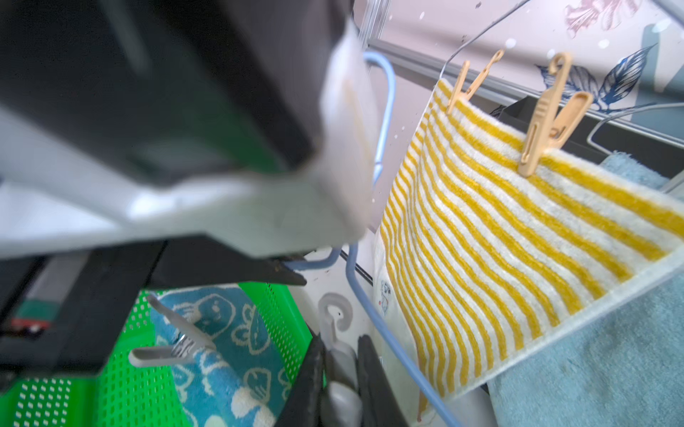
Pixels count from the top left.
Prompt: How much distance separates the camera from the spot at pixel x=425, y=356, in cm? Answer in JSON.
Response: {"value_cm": 28}

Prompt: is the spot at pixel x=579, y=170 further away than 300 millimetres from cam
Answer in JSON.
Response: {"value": false}

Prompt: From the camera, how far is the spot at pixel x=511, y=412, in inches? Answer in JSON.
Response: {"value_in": 12}

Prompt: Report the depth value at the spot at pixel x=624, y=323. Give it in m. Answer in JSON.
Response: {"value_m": 0.23}

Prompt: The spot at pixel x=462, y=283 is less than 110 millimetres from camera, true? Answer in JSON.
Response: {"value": false}

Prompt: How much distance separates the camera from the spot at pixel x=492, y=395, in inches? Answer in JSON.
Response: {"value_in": 13}

